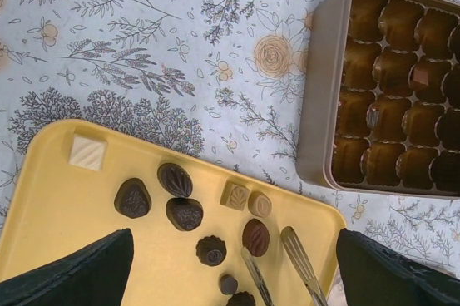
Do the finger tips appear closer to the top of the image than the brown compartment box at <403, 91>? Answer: No.
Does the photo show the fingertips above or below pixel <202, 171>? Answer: Below.
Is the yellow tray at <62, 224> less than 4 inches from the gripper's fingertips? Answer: No.
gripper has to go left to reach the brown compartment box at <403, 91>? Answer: No.
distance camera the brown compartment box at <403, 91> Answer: Approximately 13.6 inches.
